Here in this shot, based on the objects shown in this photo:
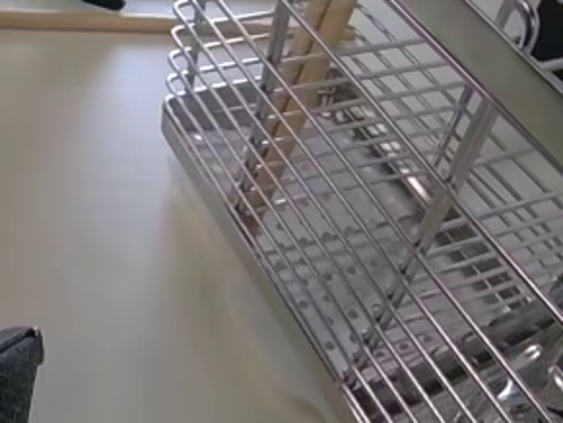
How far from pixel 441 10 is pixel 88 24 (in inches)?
10.22

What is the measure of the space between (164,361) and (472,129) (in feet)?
0.444

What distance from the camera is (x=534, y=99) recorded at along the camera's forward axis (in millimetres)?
142

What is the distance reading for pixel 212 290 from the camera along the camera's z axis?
280mm

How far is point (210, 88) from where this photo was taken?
11.29 inches

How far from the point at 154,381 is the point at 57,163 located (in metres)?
0.111

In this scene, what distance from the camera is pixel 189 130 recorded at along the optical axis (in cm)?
31.5

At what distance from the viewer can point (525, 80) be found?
144mm

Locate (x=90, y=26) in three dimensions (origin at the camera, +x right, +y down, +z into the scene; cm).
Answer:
(-9.4, -9.1, 38.0)

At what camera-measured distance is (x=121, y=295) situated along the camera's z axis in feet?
0.879

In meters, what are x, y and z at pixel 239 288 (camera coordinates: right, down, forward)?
(-0.016, 0.029, 0.283)

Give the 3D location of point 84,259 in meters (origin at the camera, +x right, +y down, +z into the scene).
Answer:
(-0.073, 0.017, 0.276)

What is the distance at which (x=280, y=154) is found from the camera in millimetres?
252

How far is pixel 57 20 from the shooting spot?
1.226ft

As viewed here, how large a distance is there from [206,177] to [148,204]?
0.084 ft

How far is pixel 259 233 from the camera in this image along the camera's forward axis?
288mm

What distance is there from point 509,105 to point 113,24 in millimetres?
276
